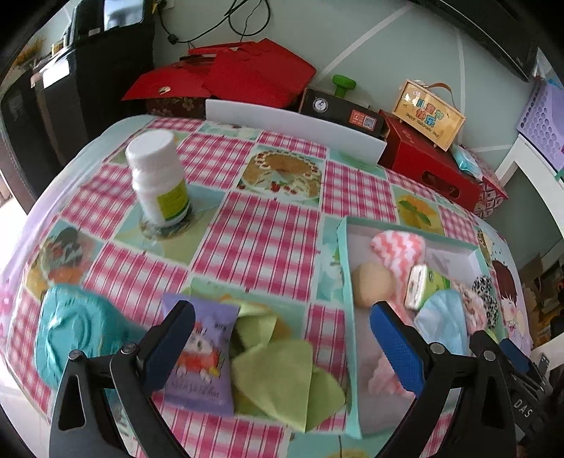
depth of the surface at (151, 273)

194 mm.

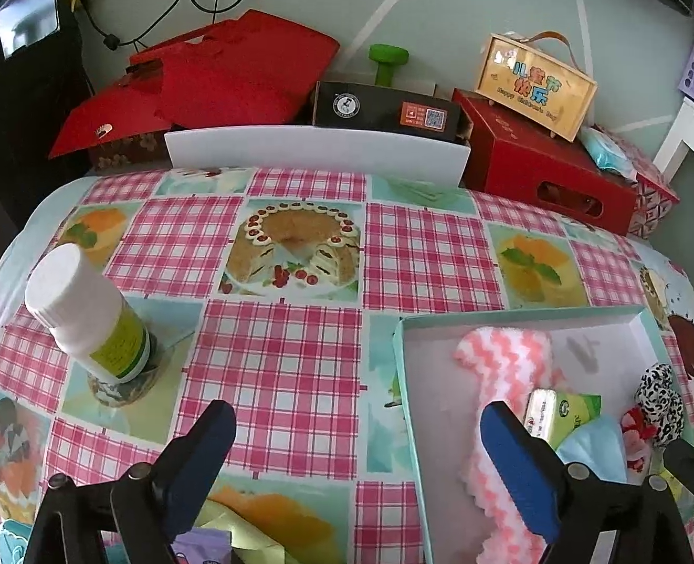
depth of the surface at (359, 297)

250 mm.

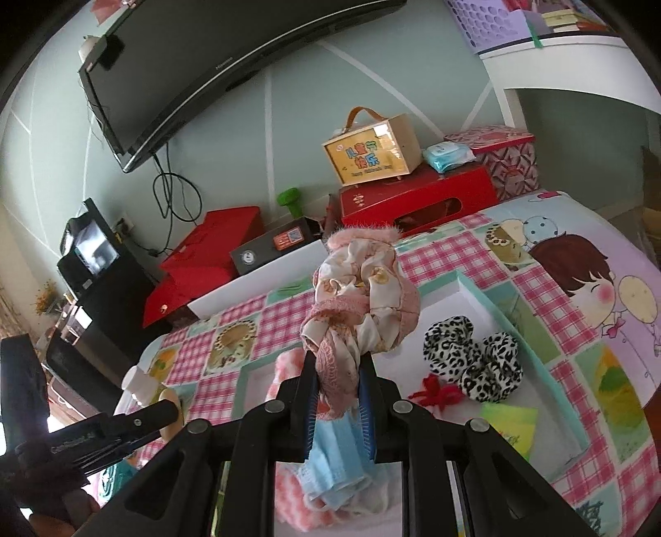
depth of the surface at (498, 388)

157 mm.

